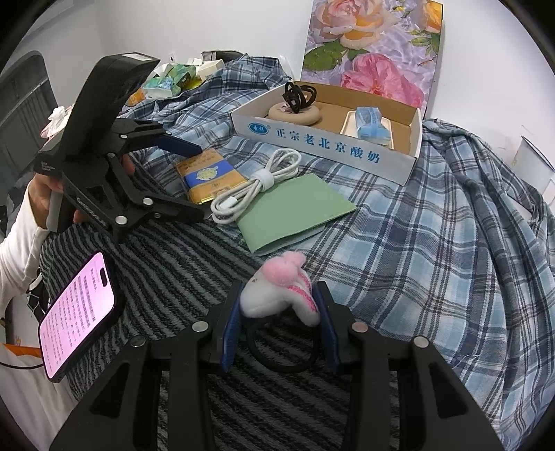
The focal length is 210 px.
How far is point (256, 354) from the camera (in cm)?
9.3
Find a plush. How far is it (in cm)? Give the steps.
Pixel: (281, 291)
Edge pixels: (239, 304), (311, 286)
Size in the image = √((311 - 239)² + (304 - 286)²) = 74 px
Actual size ≈ 3.7 cm
Depth = focal length × actual size / size in the image = 210 × 3.7 / 74 = 10.5 cm
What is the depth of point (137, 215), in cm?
12.0
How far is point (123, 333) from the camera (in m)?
0.104
